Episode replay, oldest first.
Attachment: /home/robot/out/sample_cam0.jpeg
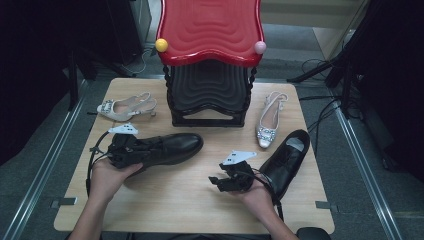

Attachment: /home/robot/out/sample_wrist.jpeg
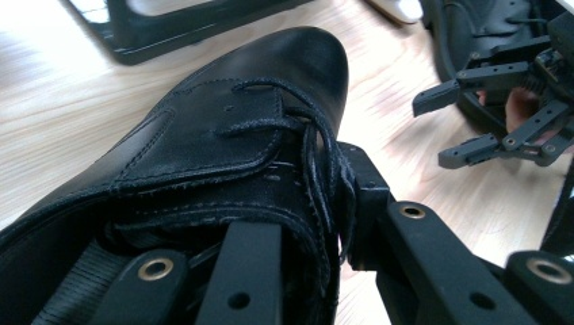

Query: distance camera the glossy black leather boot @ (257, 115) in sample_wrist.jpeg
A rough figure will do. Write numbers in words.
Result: Ninety millimetres
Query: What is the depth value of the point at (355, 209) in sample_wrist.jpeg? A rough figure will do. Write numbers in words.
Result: Eighty-one millimetres
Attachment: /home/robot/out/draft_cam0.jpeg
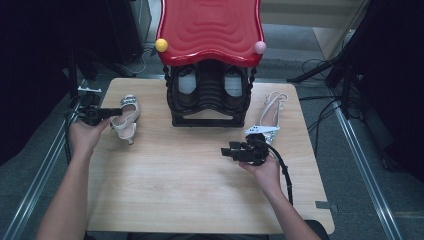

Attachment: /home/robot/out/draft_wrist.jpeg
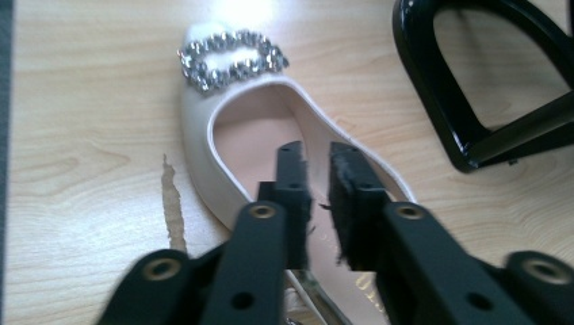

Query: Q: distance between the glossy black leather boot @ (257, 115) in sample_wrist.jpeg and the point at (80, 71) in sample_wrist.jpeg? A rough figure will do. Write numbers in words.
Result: One hundred ninety-five millimetres
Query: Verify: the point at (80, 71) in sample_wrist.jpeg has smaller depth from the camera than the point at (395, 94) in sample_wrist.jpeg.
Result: Yes
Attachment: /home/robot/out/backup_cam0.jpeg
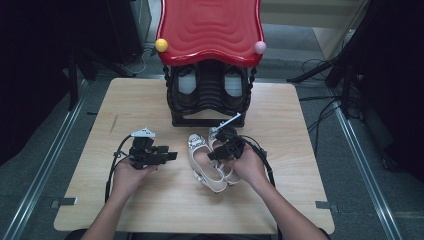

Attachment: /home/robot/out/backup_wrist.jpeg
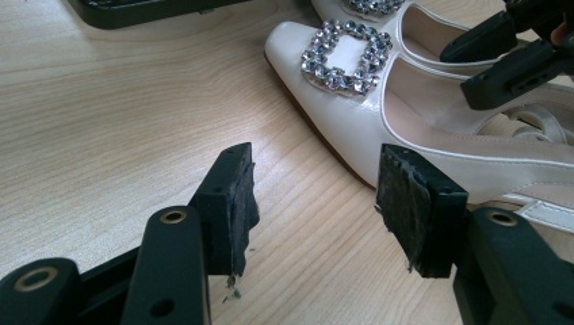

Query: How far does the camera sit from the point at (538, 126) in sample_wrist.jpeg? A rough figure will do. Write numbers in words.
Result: Two hundred ten millimetres
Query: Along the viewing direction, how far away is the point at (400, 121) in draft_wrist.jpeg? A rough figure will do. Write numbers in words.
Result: Two hundred forty-one millimetres
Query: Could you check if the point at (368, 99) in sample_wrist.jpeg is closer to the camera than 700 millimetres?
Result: Yes
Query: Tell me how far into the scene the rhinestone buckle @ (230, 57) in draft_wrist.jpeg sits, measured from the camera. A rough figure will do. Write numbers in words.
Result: One hundred sixty-four millimetres
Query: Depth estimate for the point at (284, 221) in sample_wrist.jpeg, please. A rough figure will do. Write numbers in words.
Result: Seventy-one millimetres
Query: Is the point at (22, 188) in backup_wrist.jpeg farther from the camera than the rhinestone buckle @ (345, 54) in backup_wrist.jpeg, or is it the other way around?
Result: The rhinestone buckle @ (345, 54) in backup_wrist.jpeg
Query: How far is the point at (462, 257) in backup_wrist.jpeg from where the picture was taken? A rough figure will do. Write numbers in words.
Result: Seventy-three millimetres
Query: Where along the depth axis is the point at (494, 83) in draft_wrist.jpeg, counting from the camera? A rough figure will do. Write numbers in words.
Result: Three hundred millimetres
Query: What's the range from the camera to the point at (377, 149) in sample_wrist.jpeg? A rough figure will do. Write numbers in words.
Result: Two hundred seventy-five millimetres
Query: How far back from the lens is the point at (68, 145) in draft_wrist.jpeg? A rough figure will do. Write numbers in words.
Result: One hundred sixty-one millimetres
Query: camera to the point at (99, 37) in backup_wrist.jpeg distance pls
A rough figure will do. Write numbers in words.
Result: One hundred fifty-five millimetres
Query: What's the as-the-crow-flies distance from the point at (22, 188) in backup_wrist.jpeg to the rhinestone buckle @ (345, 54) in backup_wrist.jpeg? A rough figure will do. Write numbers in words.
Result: One hundred fifty-eight millimetres
